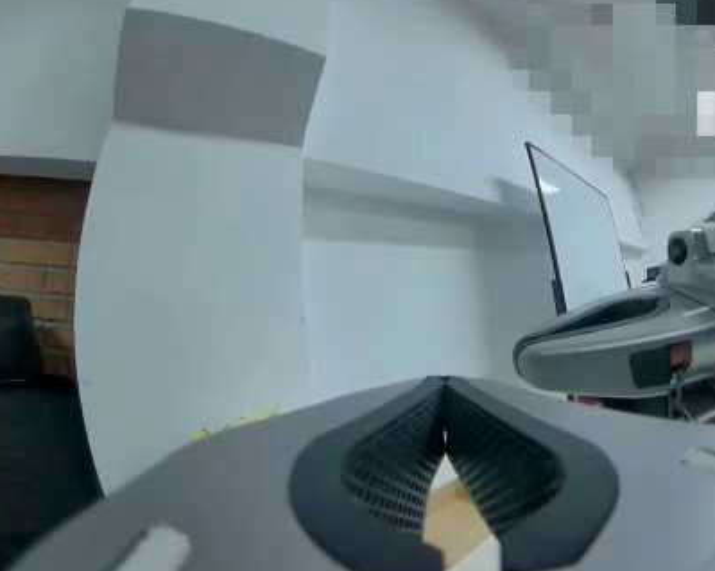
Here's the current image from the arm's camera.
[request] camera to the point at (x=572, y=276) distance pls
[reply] The range from the camera to the point at (x=572, y=276) is 79.1 centimetres.
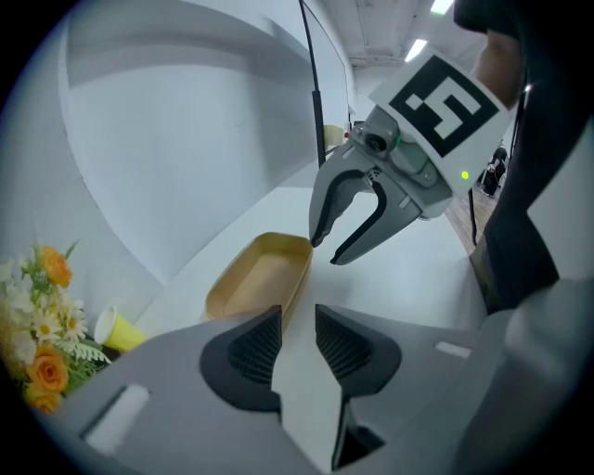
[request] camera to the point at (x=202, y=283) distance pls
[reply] The range from the camera to the point at (x=202, y=283) is 23.7 centimetres.
